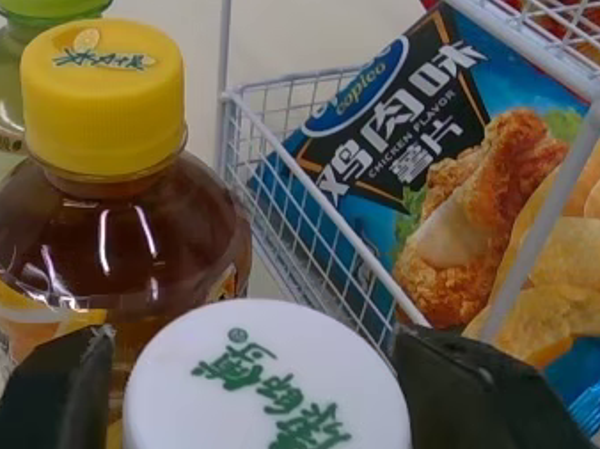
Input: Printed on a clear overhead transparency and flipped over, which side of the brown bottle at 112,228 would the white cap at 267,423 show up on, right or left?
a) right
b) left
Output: b) left
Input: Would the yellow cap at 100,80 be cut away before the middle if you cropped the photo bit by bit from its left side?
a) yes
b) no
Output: a) yes
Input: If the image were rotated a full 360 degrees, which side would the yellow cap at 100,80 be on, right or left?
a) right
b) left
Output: b) left
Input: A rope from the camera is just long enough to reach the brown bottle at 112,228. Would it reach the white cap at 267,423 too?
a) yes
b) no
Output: a) yes
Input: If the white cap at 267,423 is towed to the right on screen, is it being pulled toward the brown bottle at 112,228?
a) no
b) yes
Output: a) no
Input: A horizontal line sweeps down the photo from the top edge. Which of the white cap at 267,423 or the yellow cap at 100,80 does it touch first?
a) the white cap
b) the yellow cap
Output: b) the yellow cap
